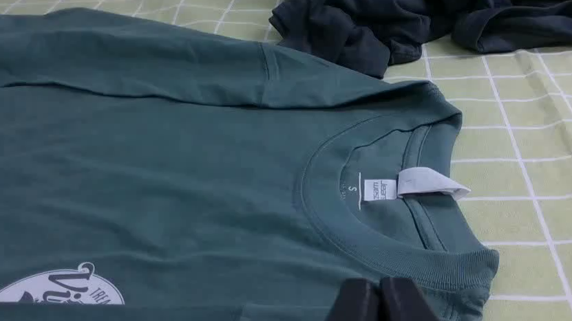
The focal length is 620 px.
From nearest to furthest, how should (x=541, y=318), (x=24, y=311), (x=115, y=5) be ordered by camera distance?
(x=541, y=318), (x=24, y=311), (x=115, y=5)

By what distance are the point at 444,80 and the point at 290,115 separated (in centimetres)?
12.9

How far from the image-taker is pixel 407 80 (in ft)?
1.632

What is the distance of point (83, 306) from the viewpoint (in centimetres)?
32.6

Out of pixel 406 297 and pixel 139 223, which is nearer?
pixel 406 297

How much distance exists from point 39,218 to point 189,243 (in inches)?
3.83

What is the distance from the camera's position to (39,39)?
51.2 centimetres

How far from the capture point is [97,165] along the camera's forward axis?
16.85 inches

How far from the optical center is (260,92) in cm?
48.3

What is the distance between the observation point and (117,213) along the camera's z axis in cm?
38.7

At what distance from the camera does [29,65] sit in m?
0.513

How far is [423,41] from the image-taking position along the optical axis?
536 millimetres

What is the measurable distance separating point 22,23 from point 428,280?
42.6 cm

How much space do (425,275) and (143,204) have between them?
0.178 m

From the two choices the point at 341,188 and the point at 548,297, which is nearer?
the point at 548,297

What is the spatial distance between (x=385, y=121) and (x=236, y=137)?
0.349 feet

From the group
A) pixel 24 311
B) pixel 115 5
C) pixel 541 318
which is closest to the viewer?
pixel 541 318

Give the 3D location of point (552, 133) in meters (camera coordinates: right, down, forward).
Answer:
(0.182, -0.019, 0.412)

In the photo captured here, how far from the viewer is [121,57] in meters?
0.502

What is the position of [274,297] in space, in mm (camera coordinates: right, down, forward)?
(-6, 70, 318)

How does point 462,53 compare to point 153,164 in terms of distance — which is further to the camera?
point 462,53

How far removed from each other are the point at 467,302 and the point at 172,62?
30.5 cm

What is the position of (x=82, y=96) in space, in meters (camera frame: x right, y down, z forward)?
(-0.154, -0.049, 0.503)
